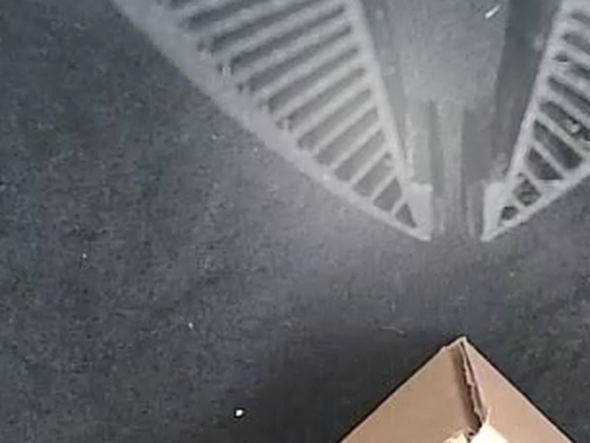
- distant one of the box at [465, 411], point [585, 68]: the box at [465, 411]
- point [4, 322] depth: 9 in
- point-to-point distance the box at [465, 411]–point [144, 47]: 4 in
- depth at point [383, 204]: 5 in
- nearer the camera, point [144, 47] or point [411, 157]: point [411, 157]
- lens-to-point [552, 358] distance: 9 in
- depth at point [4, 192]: 9 in
